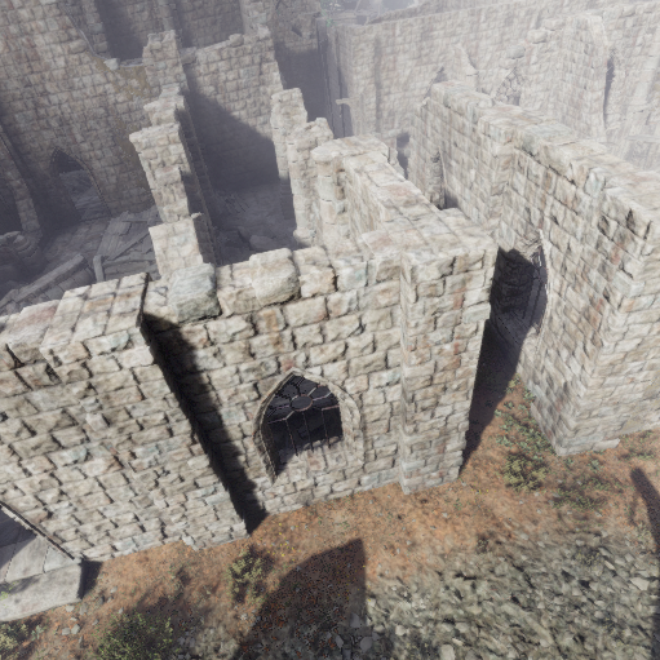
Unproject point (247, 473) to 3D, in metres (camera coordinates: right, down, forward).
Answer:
(-1.72, 2.93, 8.50)

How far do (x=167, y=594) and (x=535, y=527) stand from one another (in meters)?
7.87

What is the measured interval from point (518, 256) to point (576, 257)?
2439 mm

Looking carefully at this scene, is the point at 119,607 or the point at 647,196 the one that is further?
the point at 119,607

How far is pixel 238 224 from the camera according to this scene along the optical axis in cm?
2089

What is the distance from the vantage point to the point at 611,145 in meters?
21.1

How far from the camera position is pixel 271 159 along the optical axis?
2390cm

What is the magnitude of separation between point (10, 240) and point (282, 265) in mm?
18790

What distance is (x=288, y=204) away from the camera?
66.2 feet

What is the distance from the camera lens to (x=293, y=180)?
1504 cm

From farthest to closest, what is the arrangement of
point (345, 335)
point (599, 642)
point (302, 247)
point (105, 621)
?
point (302, 247)
point (105, 621)
point (599, 642)
point (345, 335)

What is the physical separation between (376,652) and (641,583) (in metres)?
5.04

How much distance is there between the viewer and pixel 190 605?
853cm

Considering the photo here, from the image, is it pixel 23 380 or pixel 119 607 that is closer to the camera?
pixel 23 380

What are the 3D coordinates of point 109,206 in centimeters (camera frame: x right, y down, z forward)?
(-1290, -726, 2324)

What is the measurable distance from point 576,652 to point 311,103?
40.2 m

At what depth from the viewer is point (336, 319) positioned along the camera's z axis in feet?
21.1

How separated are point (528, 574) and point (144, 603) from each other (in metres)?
7.83

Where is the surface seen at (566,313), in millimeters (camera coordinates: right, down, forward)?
(4831, -363, 8758)

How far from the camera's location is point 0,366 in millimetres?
5537

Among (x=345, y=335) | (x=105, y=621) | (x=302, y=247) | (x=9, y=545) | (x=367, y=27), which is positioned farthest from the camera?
(x=367, y=27)

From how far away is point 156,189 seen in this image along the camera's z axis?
45.0 ft

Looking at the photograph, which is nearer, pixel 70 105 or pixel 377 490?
pixel 377 490
